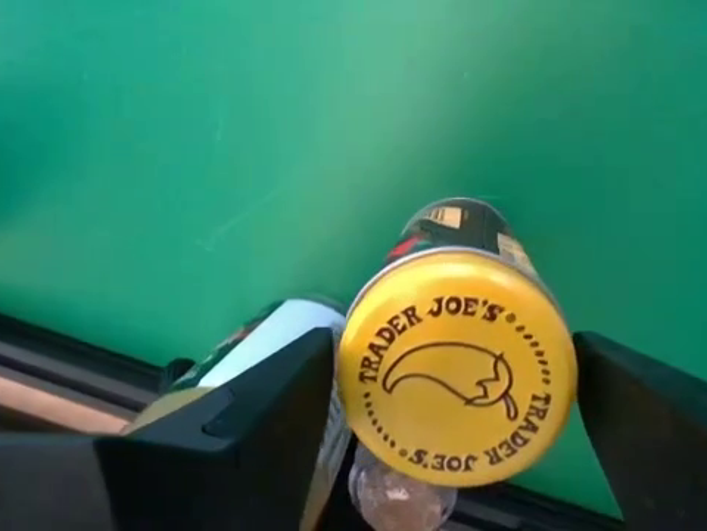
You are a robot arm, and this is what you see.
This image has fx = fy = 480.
Work out how far the gripper fingertips are from the raised black rail at [11, 347].
Answer: 0.221 m
What's the straight-line gap from fingertip to the yellow cap at [455, 385]?
Answer: 0.019 m
